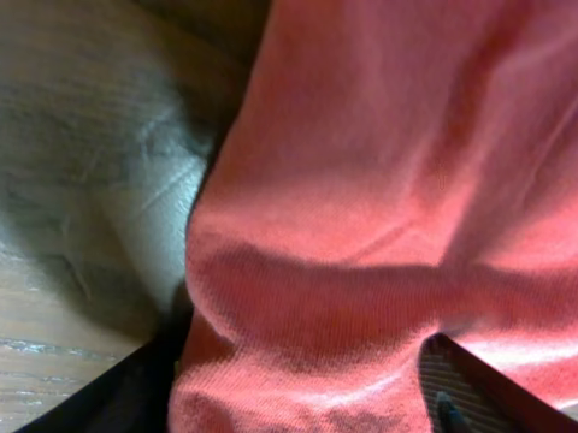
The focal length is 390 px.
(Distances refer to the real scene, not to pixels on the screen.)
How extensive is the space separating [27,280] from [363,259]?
6.6 centimetres

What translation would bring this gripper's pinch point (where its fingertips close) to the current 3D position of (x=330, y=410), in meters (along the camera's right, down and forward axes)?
(0.011, 0.020, 0.013)

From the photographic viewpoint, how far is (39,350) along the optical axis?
90mm

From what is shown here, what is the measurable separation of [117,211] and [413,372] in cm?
8.5

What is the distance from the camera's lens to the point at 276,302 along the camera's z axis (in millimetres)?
80

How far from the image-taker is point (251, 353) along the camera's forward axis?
0.08 m

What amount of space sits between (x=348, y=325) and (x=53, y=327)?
2.54 inches

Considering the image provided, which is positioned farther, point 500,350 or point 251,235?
point 500,350

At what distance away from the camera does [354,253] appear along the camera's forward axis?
80 millimetres

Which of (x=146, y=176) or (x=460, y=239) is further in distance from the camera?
(x=460, y=239)

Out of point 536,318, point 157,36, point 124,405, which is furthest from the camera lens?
point 536,318

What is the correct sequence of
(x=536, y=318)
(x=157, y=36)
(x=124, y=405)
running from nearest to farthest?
(x=157, y=36) < (x=124, y=405) < (x=536, y=318)

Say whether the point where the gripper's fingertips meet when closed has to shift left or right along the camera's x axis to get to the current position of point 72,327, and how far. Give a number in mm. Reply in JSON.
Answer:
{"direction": "left", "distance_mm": 48}

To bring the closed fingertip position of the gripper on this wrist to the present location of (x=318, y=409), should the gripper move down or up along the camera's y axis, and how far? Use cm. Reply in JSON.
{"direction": "down", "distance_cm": 1.9}

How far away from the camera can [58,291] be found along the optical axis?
3.07 inches

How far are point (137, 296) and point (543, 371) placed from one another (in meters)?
0.12

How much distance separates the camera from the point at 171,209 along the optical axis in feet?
0.22

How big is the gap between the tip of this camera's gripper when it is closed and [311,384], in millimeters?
8

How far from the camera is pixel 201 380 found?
3.29 inches

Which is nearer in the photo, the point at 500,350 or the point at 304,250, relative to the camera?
the point at 304,250

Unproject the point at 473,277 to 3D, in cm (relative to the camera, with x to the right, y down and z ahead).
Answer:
(4.3, 1.4, 9.1)

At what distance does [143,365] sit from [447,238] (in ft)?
0.22

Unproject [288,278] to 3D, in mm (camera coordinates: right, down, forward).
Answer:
(0, 13, 79)

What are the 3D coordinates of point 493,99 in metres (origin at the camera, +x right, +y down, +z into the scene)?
(0.035, -0.020, 0.066)

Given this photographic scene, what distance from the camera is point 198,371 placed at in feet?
0.27

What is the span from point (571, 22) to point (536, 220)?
1.57 inches

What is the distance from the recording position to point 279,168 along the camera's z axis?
0.06 m
